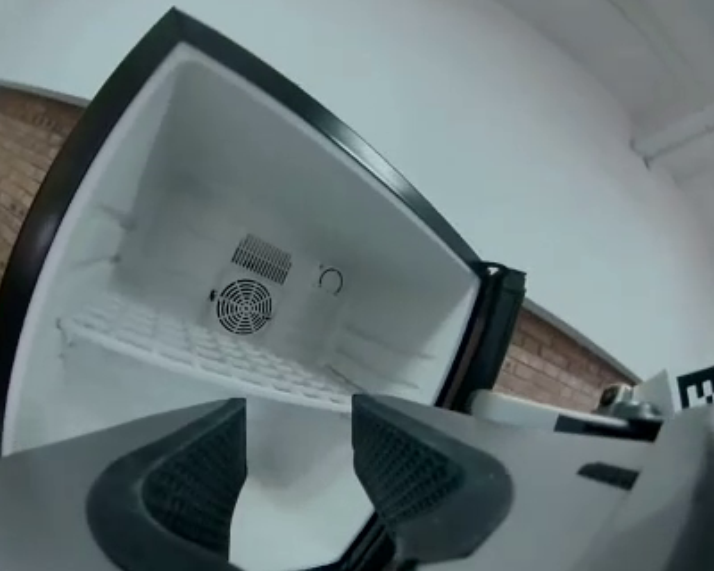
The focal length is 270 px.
Query: Which is the more faraway one, the spot at pixel (x=475, y=191) or the spot at pixel (x=199, y=91)? Answer in a sentence.
Result: Of the spot at pixel (x=475, y=191) and the spot at pixel (x=199, y=91), the one with the larger depth is the spot at pixel (x=475, y=191).
Query: Work out how far the spot at pixel (x=338, y=480) is from the camera's viewpoint. [m] Answer in a sentence.
Result: From where the picture was taken, the spot at pixel (x=338, y=480) is about 0.333 metres away.
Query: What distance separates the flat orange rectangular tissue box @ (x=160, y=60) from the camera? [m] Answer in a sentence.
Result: There isn't a flat orange rectangular tissue box in this view.
Query: Locate a shelf and estimate the distance from the camera (m).
Result: (x=200, y=352), 0.218 metres
